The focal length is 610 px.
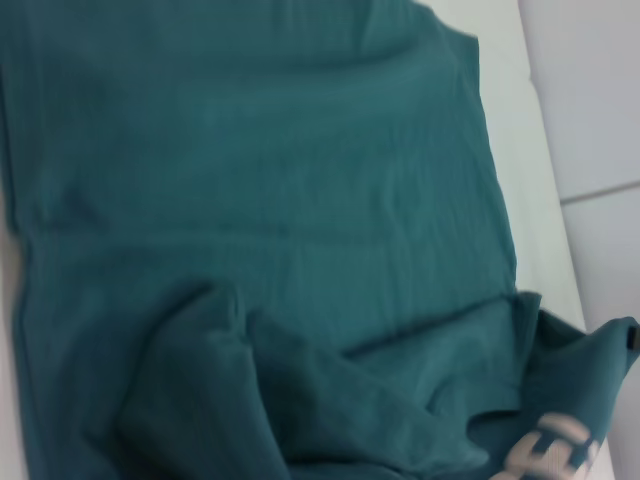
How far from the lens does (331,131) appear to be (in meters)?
0.389

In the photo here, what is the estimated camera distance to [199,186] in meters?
0.284

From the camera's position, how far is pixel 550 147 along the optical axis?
0.878 metres

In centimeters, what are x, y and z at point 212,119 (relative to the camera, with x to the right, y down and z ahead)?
(-4.8, -6.0, 29.3)

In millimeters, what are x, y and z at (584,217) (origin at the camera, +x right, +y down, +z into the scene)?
(375, -37, 849)

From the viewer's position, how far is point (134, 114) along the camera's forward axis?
25.8 cm

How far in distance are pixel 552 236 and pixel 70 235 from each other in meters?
0.701

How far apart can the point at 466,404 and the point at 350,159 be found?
8.19 inches

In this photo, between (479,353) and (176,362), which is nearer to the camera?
(176,362)

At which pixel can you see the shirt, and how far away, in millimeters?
(250, 200), 313 millimeters

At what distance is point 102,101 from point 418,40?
36.5cm

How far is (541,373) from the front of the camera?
0.546 metres

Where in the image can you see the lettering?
(553, 448)

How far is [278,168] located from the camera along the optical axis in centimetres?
33.5

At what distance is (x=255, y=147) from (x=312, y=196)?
0.054m

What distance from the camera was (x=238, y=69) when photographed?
12.63 inches

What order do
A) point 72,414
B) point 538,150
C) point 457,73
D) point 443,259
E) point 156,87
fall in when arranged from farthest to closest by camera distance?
point 538,150 > point 457,73 > point 443,259 > point 156,87 > point 72,414

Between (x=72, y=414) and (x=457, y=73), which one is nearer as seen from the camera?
(x=72, y=414)

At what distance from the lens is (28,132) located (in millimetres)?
221
